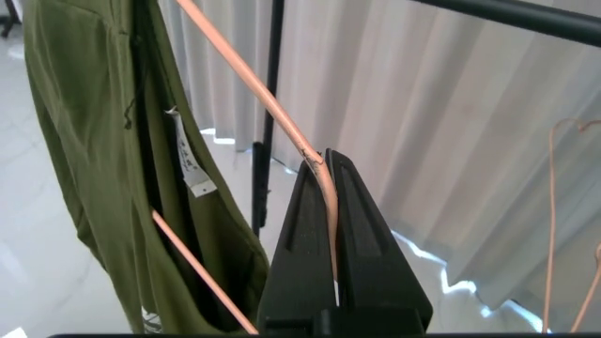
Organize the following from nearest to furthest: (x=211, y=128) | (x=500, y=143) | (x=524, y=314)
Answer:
(x=500, y=143)
(x=524, y=314)
(x=211, y=128)

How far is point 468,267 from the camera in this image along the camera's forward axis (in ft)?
4.043

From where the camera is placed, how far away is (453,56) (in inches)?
39.74

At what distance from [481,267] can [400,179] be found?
1.575 feet

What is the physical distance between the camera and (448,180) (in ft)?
3.994

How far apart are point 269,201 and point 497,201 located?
1.015 m

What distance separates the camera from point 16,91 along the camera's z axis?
2.147m

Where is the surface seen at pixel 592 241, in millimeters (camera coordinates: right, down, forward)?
(954, 242, 966)

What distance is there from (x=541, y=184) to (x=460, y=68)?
1.539 ft

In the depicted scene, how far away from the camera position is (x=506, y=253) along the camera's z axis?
44.91 inches

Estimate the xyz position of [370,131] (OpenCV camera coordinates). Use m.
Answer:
(0.320, -0.161, 1.355)

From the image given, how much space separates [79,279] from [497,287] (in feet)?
5.440

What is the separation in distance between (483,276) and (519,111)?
704mm

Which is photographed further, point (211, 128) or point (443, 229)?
point (211, 128)

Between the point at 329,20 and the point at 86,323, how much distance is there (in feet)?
4.724

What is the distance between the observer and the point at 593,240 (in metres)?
0.961

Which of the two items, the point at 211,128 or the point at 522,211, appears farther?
the point at 211,128

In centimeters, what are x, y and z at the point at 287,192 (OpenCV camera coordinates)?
(-6.0, 13.7, 166.1)

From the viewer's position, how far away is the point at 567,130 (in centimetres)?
88.4

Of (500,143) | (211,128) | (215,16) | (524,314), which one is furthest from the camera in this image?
(211,128)

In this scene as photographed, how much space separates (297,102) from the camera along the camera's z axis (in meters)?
1.539

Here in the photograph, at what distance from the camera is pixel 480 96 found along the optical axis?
1.010 m
